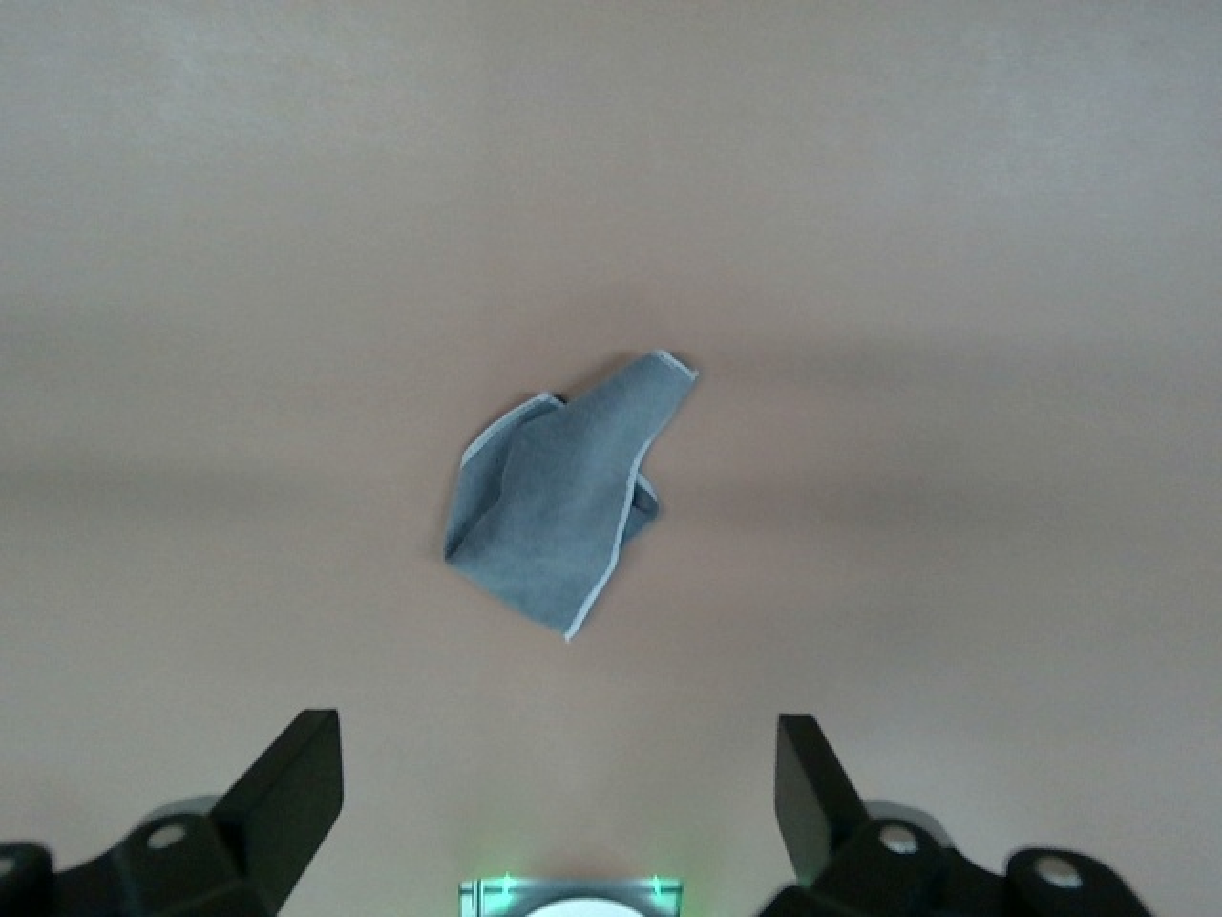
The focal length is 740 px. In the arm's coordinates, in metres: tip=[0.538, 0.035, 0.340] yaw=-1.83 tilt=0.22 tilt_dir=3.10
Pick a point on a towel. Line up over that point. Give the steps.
Towel: at (554, 495)
Going straight down, the gripper lands at: (567, 382)
Offset right in the picture ≈ -0.010 m
Offset up in the picture ≈ -0.068 m
Picture right, in the arm's axes = (cos(yaw), sin(yaw)) = (cos(-1.83), sin(-1.83)) = (-0.256, -0.967)
Picture up, in the arm's axes = (-sin(yaw), cos(yaw)) = (0.967, -0.256)
Move = offset right × picture right + offset up × picture up = -0.010 × (-0.256, -0.967) + (-0.068) × (0.967, -0.256) = (-0.063, 0.027) m
New position = tip + move = (0.538, 0.035) + (-0.063, 0.027) = (0.475, 0.062) m
Length of the move = √((-0.063)² + 0.027²) = 0.069 m
Already lined up (within 0.02 m)? 0.069 ≥ 0.02, so no
